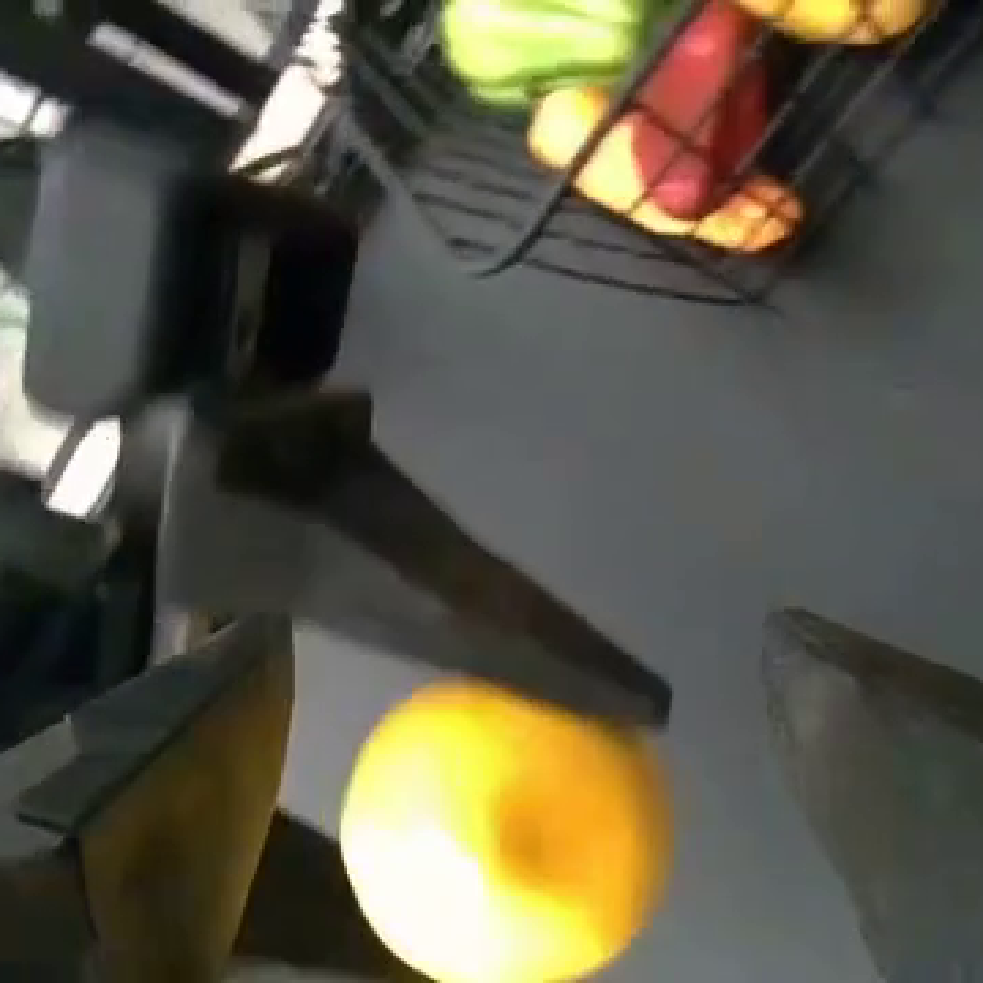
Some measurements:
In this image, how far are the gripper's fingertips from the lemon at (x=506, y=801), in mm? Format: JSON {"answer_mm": 25}
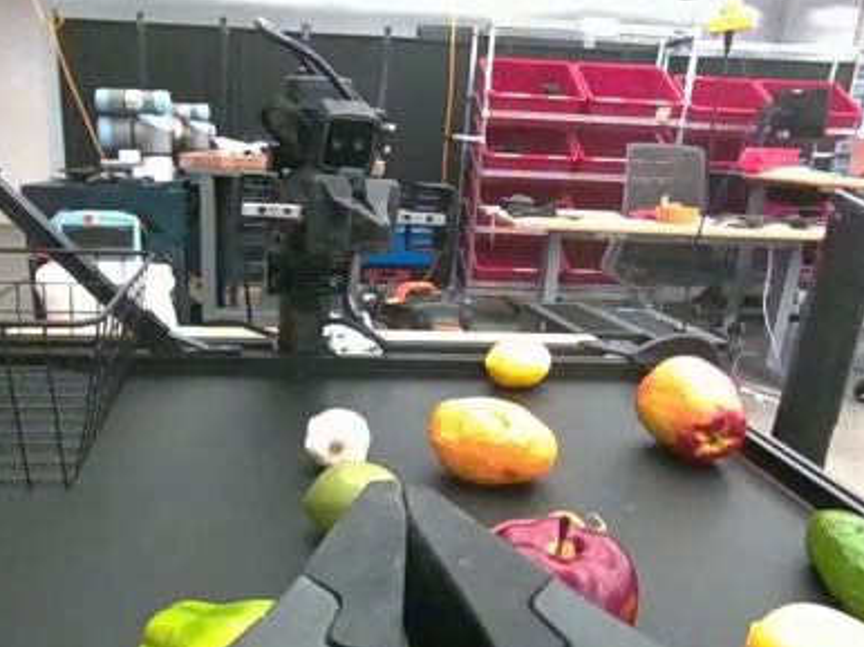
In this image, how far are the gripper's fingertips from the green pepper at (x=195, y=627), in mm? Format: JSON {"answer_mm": 212}
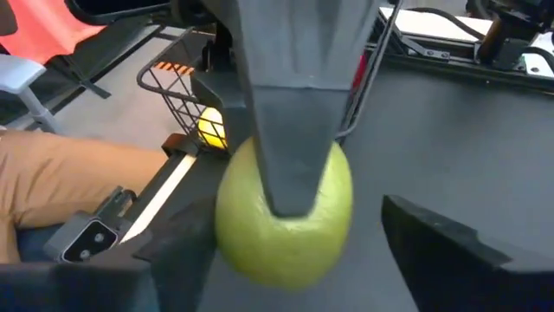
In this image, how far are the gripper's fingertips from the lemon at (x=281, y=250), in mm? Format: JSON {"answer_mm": 29}
